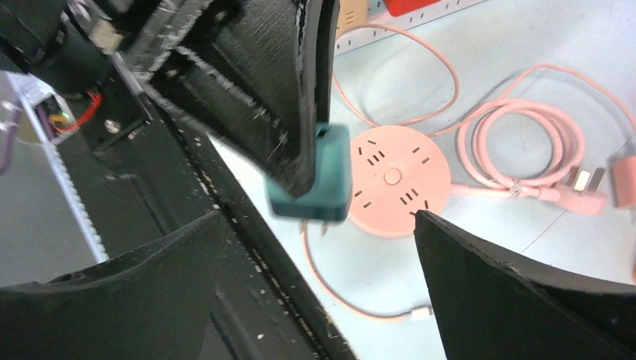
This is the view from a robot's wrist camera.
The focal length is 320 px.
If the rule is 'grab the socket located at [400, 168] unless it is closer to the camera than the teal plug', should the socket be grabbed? Yes.
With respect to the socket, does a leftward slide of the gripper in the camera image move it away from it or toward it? Away from it.
